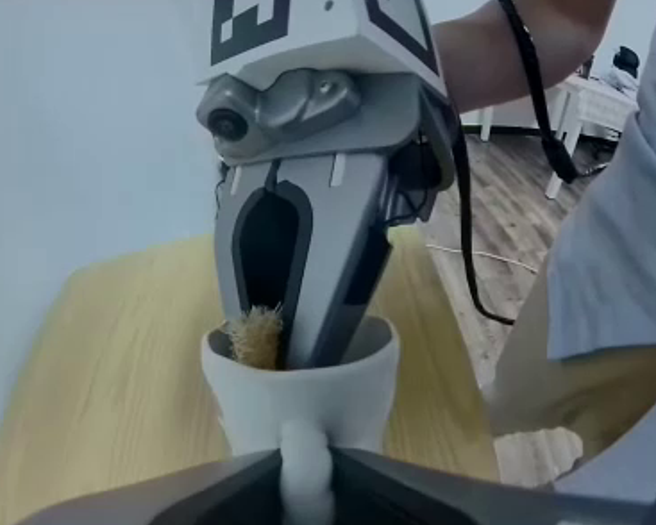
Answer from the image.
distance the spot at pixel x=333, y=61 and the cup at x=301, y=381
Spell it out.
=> five inches
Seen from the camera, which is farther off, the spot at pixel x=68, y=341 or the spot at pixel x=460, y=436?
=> the spot at pixel x=68, y=341
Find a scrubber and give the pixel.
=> x=254, y=334
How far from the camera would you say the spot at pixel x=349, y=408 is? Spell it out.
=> four inches
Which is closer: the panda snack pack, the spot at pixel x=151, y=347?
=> no panda snack pack visible
